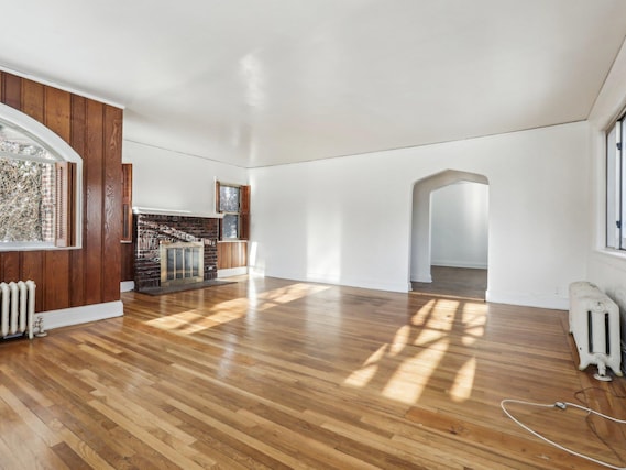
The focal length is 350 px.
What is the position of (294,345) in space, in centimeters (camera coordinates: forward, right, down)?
(347, -19, 109)

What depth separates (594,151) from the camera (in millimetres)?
4671

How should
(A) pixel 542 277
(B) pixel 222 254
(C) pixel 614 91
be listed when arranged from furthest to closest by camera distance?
(B) pixel 222 254 > (A) pixel 542 277 > (C) pixel 614 91

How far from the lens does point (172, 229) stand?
6714mm

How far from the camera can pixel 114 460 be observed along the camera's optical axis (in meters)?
1.65

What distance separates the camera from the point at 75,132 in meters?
3.99

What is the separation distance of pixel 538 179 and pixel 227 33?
4.96 meters

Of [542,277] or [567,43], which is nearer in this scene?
[567,43]

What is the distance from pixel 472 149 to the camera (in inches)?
238

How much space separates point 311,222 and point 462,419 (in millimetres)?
5948

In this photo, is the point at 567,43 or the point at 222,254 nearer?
the point at 567,43

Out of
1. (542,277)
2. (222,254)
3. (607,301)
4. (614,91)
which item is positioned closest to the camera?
(607,301)

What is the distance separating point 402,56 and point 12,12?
10.5 ft

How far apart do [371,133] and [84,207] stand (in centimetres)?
425

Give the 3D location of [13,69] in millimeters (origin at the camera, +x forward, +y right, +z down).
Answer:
(3465, -3061, -1687)

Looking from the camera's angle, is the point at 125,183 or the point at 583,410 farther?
the point at 125,183

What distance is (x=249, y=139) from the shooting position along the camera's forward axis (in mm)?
6169

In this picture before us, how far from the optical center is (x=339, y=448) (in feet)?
5.96

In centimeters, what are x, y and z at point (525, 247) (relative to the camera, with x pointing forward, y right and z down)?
(558, 328, 19)

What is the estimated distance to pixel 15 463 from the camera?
1.63 meters

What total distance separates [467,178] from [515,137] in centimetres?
192

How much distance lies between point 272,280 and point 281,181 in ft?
7.69

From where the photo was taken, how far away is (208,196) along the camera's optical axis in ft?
25.7
